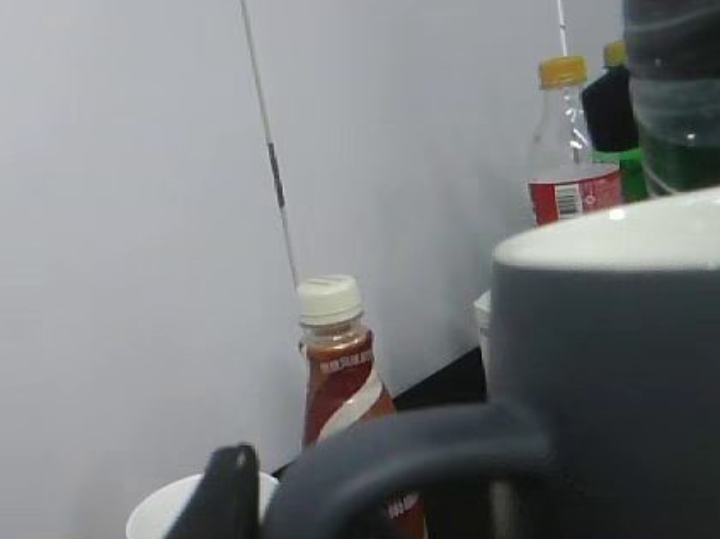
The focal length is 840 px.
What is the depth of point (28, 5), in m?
0.472
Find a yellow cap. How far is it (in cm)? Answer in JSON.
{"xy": [564, 72], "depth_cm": 59.3}
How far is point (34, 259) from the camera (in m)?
0.476
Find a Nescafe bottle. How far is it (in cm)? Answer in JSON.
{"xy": [346, 395], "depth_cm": 40.1}
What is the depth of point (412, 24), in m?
0.685
